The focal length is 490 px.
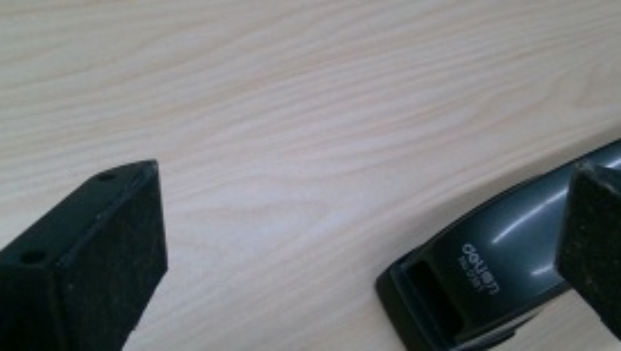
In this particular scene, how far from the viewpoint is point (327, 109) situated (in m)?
0.272

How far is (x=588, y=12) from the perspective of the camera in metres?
0.397

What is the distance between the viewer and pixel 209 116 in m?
0.252

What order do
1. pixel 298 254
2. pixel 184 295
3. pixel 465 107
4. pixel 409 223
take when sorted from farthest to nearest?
pixel 465 107, pixel 409 223, pixel 298 254, pixel 184 295

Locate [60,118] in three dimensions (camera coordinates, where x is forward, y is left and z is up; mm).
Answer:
(232, 116, 26)

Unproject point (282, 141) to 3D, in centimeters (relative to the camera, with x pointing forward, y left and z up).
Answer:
(25.3, 1.4, 1.7)

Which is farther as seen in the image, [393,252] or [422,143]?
[422,143]

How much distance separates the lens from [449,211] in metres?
0.251

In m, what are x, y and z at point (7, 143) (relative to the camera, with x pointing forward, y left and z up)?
(0.219, 0.133, 0.014)

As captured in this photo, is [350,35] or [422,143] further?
[350,35]

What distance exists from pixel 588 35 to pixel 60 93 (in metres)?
0.371

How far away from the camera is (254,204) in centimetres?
22.9

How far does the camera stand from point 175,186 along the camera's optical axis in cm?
22.6

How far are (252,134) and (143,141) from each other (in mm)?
52

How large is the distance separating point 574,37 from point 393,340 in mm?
294

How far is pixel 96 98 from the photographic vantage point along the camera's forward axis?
0.243 meters

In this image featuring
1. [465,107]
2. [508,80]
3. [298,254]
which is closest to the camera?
[298,254]

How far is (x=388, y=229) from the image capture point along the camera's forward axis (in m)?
0.238

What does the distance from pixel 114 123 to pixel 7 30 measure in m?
0.079

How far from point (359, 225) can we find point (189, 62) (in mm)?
128

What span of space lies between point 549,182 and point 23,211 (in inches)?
8.70

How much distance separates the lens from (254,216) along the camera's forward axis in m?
0.226

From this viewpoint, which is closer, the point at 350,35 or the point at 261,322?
the point at 261,322
